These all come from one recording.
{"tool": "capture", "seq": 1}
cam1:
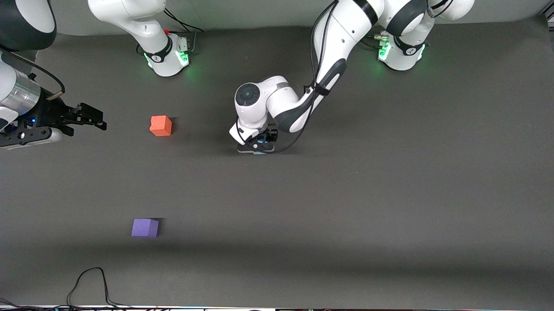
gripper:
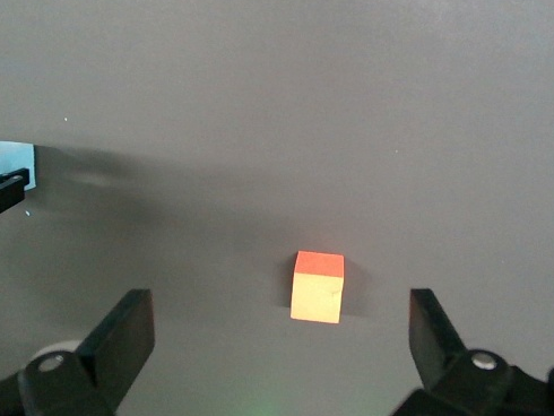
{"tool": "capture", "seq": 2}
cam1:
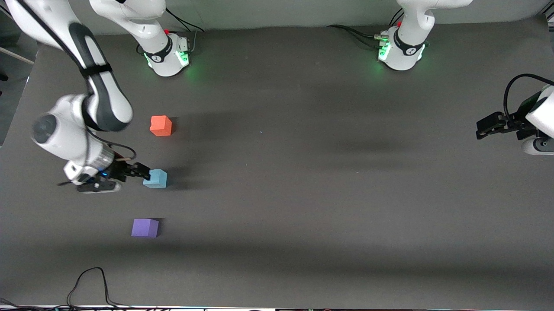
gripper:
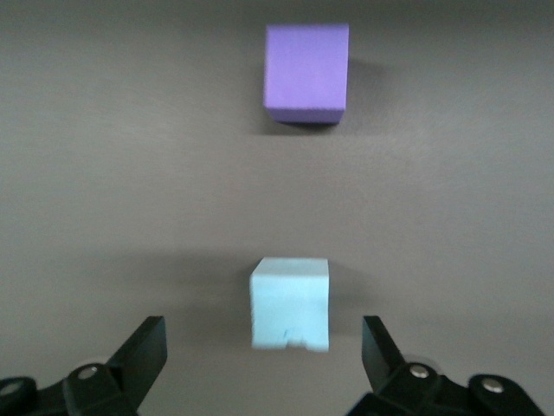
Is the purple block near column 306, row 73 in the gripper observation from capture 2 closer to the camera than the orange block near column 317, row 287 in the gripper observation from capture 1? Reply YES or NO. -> YES
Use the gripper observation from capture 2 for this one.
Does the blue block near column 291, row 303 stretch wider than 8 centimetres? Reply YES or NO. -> NO
